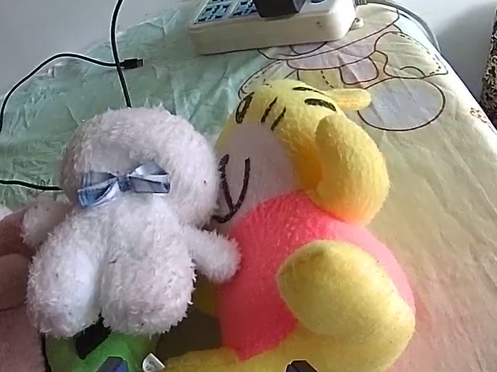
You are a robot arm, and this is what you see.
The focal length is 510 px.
> If you numbered the white plush bunny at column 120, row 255 and the power strip from right to left, which would get number 1: the power strip or the white plush bunny?
the power strip
> Suppose this picture is shown in a mirrored, selfie-style preview. Does the power strip appear on the left or right side of the green toy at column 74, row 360?
left
> Suppose the image is mirrored top-to-bottom; is the green toy then positioned higher in it than the white plush bunny?
yes
